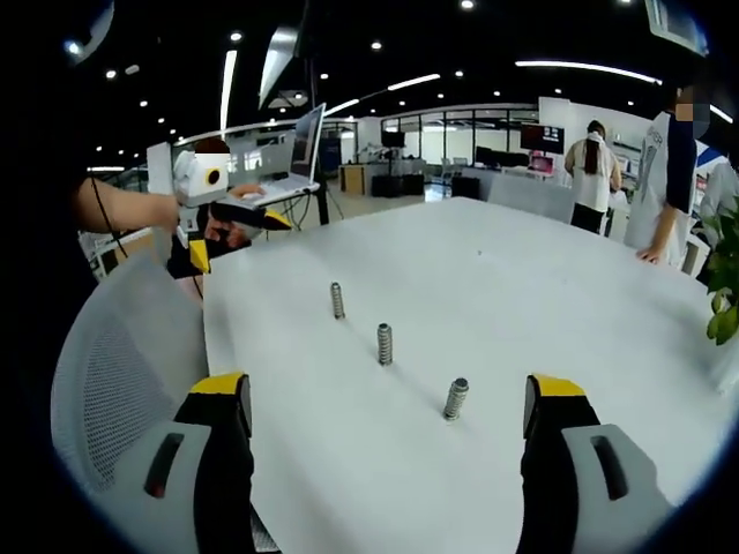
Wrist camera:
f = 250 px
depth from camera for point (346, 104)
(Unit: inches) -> around 197.5 inches
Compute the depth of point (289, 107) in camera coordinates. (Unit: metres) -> around 4.746 metres
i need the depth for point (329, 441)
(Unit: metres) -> around 0.187 metres
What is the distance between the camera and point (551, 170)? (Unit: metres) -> around 2.617 metres
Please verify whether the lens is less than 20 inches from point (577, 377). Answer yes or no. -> yes
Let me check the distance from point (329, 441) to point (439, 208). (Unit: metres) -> around 0.976 metres
